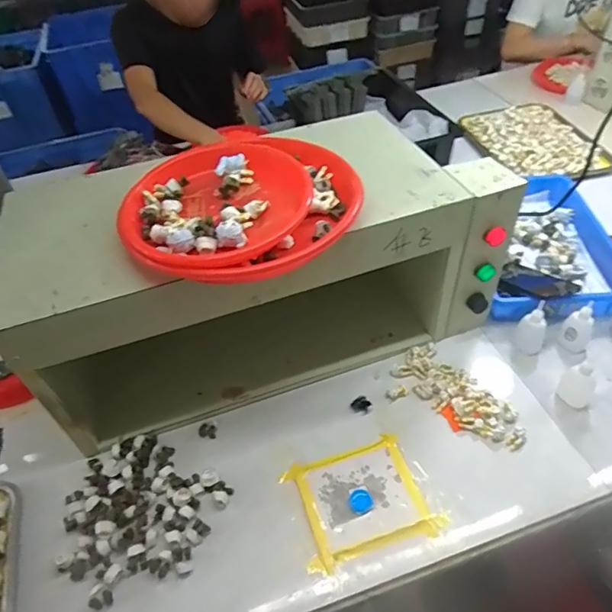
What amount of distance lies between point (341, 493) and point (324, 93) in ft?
3.622

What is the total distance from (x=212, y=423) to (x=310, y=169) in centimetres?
40.8

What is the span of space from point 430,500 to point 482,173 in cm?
44.9

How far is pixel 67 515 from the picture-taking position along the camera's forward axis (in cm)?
65.7

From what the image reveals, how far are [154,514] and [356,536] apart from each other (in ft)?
0.885

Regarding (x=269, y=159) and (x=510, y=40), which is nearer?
(x=269, y=159)

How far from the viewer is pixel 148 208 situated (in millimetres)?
584

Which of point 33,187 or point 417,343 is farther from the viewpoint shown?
point 33,187

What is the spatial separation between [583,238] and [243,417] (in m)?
0.729

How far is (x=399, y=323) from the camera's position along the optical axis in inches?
32.50

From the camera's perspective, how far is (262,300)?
608 millimetres

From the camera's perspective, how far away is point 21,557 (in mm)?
619

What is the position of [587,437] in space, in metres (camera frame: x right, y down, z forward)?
(0.414, 0.193, 0.708)

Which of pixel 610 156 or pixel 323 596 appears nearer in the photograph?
pixel 323 596

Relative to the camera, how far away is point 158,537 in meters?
0.629

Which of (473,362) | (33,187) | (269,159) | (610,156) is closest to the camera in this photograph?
(269,159)

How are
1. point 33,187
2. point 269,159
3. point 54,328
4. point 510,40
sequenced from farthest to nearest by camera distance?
point 510,40, point 33,187, point 269,159, point 54,328

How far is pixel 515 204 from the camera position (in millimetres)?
653

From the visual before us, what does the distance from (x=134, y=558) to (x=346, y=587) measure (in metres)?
0.265

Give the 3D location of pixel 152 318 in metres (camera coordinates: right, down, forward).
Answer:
(-0.183, 0.015, 0.573)

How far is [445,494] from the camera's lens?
25.35 inches

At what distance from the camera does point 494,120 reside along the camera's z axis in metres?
1.299

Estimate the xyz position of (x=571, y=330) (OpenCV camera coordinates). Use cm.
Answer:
(43.0, 3.9, 78.2)
